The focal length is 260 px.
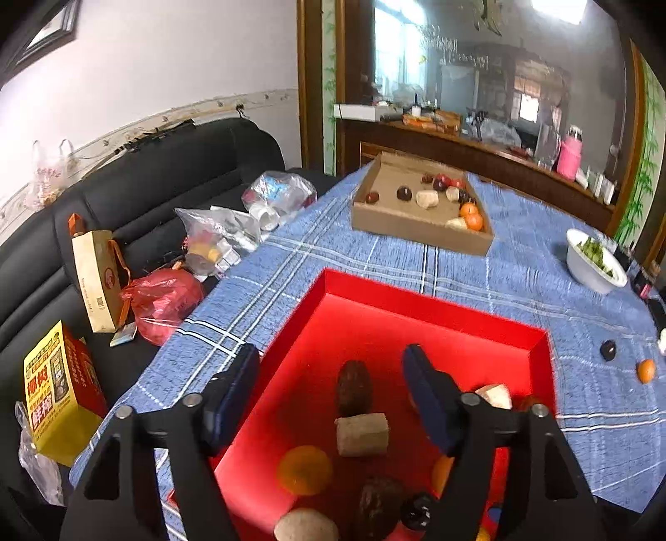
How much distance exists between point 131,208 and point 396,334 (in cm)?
93.4

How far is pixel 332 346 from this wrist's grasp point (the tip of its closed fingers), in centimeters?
8.8

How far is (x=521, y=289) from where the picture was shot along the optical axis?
10.60 inches

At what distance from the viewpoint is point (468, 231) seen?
11.80 inches

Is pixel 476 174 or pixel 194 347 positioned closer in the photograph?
pixel 194 347

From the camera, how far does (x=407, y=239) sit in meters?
0.338

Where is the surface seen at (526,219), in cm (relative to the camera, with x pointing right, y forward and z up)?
(42.0, 42.5, 13.2)

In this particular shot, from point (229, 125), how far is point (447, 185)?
3.156 ft

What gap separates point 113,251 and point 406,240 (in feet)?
2.735

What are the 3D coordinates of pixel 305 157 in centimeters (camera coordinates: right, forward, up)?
(-14.2, 128.5, 67.1)

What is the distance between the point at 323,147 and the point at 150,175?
0.933 m

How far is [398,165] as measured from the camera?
21.35 inches

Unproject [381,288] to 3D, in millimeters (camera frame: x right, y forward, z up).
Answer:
(45, 230, -8)

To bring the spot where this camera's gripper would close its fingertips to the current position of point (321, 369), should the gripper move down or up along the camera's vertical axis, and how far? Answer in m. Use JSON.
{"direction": "down", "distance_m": 0.038}

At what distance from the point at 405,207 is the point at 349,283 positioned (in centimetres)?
23.7

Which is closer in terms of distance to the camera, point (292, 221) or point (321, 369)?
point (321, 369)

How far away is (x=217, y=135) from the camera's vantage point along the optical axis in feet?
2.899

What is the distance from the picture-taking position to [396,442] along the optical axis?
15.2cm

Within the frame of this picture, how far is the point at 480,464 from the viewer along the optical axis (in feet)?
0.145

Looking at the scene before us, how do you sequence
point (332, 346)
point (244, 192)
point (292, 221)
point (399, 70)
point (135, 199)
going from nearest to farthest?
point (332, 346)
point (292, 221)
point (135, 199)
point (244, 192)
point (399, 70)

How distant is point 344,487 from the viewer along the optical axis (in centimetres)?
12.8

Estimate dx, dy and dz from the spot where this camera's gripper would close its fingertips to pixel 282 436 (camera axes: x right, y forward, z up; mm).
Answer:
(-34, 25, -76)

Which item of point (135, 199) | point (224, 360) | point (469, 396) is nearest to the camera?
point (469, 396)

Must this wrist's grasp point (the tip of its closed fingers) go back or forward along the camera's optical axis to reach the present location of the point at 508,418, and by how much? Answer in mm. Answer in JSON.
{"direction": "back", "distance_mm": 69}

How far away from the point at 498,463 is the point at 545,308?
0.214 metres

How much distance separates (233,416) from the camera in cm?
7.5

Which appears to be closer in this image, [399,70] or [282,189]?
[282,189]
